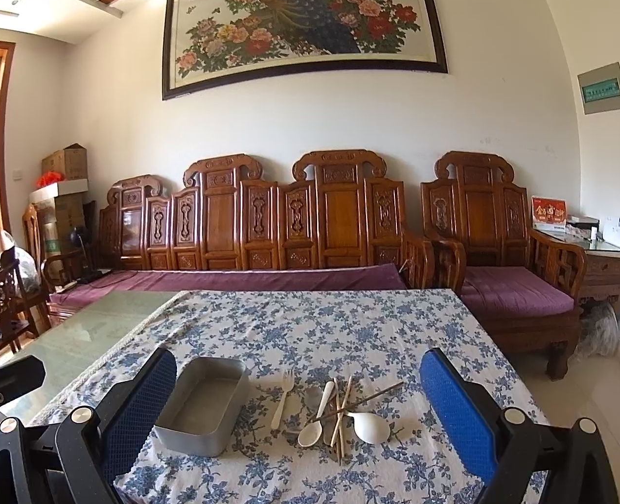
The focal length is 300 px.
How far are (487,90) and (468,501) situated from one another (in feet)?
6.448

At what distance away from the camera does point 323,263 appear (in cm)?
165.0

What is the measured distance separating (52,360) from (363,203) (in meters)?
1.552

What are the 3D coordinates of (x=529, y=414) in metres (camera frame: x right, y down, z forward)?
(0.399, 0.280, 0.373)

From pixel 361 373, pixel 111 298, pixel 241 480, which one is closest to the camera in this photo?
pixel 241 480

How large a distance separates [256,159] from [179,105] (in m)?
0.696

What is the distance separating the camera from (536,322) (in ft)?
3.136

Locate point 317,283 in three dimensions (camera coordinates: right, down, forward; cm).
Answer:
(3.7, 14.5, 140.0)

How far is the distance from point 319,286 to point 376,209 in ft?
1.847

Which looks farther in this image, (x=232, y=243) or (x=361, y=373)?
(x=232, y=243)

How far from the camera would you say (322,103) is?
1602 mm

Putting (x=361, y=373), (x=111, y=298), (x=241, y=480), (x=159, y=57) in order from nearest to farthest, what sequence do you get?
(x=241, y=480)
(x=361, y=373)
(x=111, y=298)
(x=159, y=57)

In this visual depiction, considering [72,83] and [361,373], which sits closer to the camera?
[361,373]

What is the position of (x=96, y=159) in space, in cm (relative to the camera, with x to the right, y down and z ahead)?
(-165.9, -75.5, 185.0)

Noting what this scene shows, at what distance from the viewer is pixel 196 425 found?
1.412 feet

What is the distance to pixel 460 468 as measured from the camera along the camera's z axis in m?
0.310

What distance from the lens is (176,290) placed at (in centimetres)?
141.4

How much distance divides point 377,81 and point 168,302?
1.573 m

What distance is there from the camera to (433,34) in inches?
53.86

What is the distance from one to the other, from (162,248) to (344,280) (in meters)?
1.193

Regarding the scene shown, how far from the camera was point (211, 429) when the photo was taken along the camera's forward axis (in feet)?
1.393

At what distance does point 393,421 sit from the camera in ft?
1.413
